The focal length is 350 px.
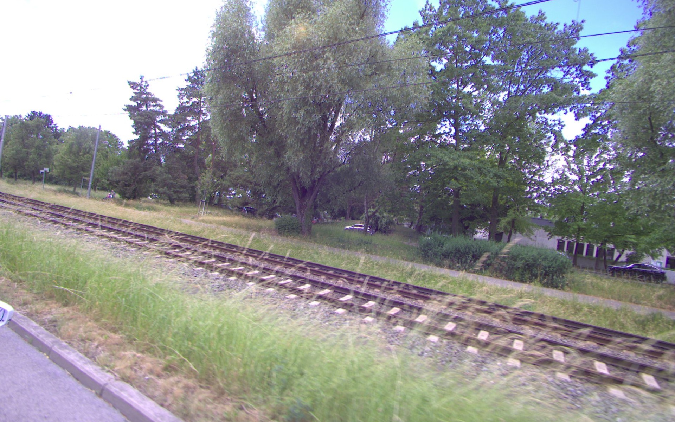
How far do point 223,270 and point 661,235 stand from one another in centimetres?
2304

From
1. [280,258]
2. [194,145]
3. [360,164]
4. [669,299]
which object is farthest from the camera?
[194,145]

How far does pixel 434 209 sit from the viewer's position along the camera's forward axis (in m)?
27.5

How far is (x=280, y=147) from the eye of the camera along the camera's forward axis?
83.2 feet

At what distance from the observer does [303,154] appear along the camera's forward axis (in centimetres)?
2293

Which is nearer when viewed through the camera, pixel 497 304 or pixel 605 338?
pixel 605 338

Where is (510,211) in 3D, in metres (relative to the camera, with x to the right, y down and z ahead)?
(19.50, -1.01, 39.48)

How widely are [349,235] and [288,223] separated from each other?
786 centimetres

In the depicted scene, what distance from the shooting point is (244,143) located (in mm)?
23752

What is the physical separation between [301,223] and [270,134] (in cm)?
662

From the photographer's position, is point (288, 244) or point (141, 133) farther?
point (141, 133)

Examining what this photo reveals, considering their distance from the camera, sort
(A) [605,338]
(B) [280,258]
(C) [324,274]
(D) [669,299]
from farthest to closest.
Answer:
(D) [669,299]
(B) [280,258]
(C) [324,274]
(A) [605,338]

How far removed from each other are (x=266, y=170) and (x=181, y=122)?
69.4 ft

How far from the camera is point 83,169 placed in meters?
47.3

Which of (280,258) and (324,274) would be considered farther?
(280,258)

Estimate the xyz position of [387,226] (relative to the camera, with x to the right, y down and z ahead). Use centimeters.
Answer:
(681, 86, 4893)

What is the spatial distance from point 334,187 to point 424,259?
8.25 m

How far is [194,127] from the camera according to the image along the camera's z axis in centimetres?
4660

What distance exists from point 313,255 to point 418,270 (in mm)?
5369

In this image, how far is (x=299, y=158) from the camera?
21.4 metres

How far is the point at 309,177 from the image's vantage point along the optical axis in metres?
22.8

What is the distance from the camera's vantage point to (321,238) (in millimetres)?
24428

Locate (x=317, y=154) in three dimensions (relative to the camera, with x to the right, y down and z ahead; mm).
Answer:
(-1406, -4091, 22340)
